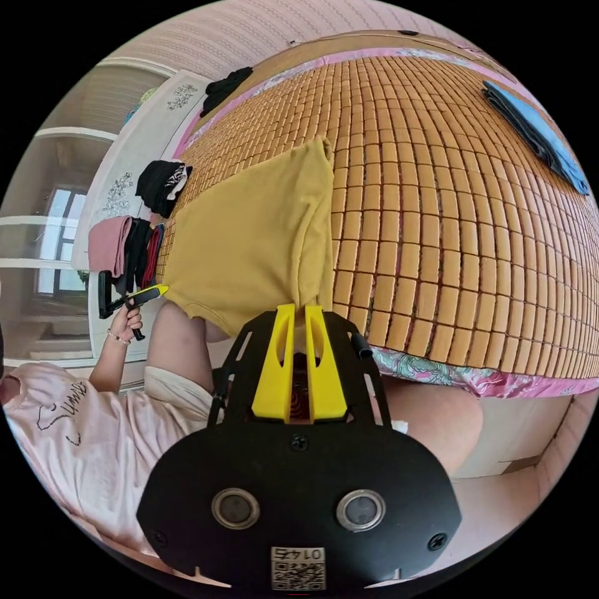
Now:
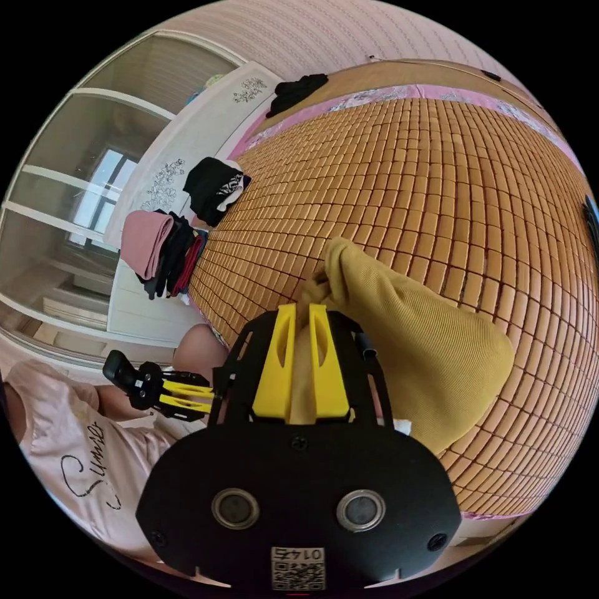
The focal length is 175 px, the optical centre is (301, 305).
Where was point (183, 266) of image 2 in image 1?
[146, 259]
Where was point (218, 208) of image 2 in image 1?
[168, 197]
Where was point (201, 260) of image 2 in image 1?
[162, 249]
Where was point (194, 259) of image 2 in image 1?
[155, 250]
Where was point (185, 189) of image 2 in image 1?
[137, 194]
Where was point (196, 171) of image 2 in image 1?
[145, 175]
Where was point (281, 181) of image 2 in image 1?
[216, 158]
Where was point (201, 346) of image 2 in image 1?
[173, 314]
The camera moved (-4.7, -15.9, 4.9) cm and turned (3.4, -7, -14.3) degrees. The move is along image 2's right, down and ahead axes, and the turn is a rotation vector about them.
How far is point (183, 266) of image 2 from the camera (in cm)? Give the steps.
Same point in image 1: (146, 259)
Lens distortion: too large to triangulate
Estimated depth ≈ 62.6 cm
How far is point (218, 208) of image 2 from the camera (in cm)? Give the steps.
Same point in image 1: (168, 197)
Lens distortion: too large to triangulate
Estimated depth ≈ 55.7 cm
